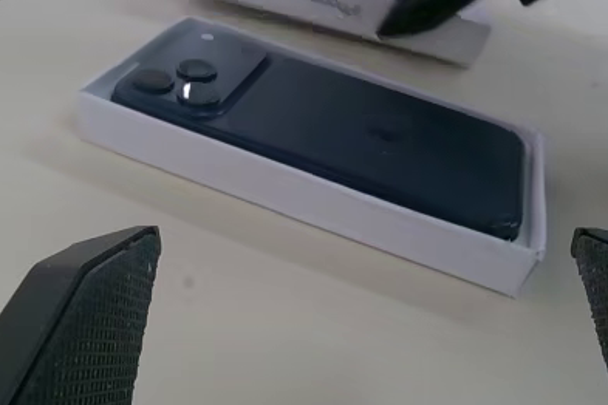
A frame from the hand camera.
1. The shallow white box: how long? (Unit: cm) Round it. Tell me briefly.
I make the shallow white box about 17 cm.
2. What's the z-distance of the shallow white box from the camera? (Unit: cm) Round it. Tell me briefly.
Its depth is about 21 cm.
